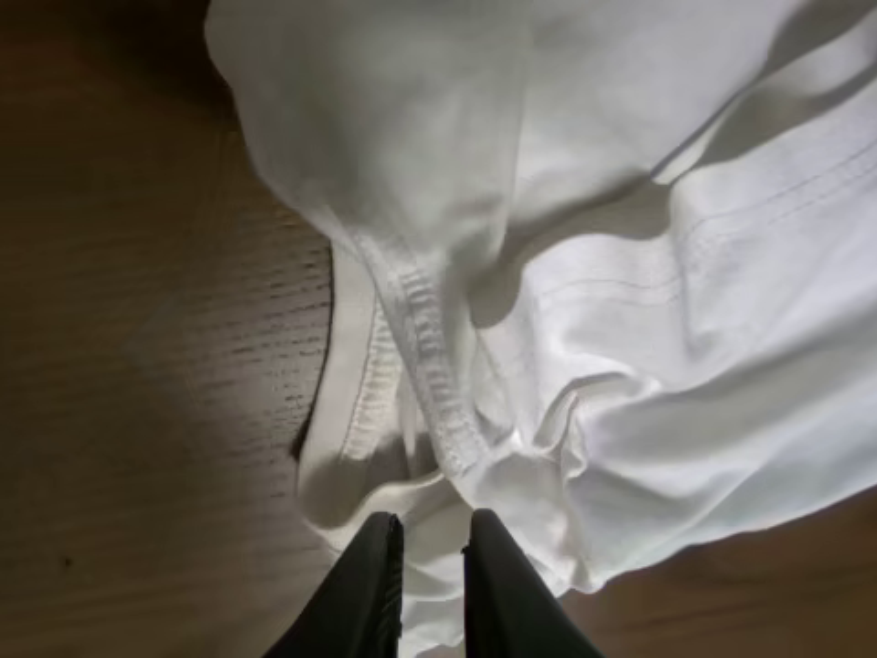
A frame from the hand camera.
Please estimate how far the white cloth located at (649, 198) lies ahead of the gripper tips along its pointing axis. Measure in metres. 0.066 m
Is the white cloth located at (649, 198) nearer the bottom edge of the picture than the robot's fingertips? No
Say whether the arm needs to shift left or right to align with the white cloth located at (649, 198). Right
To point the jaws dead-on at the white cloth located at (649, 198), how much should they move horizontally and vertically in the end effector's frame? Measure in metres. Right: 0.053 m; up: 0.039 m
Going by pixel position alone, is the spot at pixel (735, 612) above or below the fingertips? Below
